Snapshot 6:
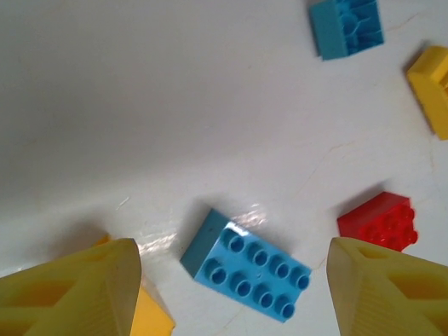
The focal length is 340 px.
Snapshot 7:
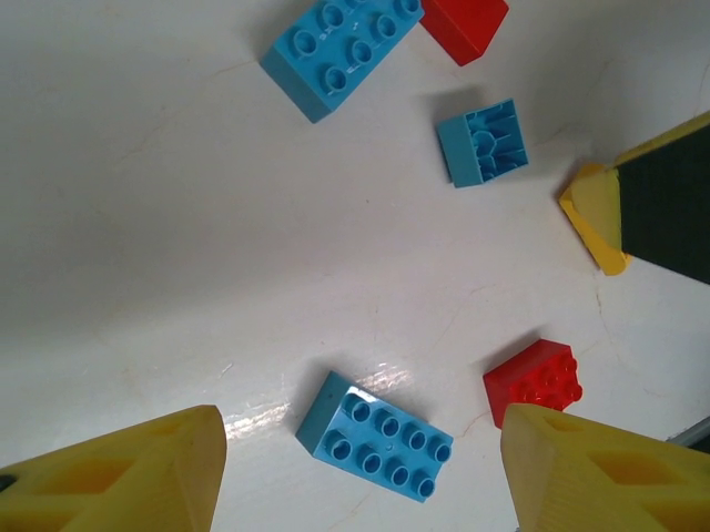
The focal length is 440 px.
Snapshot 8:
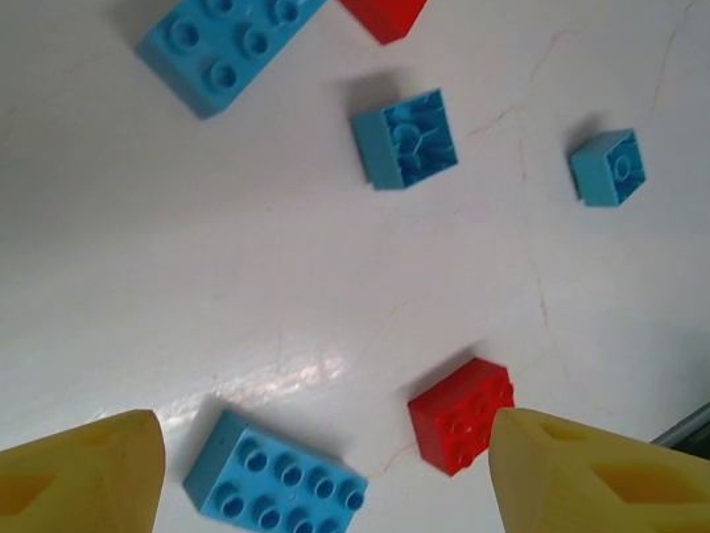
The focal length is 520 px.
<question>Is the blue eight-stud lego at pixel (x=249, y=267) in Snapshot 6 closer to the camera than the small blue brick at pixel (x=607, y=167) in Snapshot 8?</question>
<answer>Yes.</answer>
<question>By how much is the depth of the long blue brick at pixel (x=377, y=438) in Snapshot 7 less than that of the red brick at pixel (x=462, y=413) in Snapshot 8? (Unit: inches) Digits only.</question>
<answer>2.0</answer>
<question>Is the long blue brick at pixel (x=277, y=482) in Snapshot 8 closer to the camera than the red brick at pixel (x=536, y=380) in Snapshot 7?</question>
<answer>Yes.</answer>
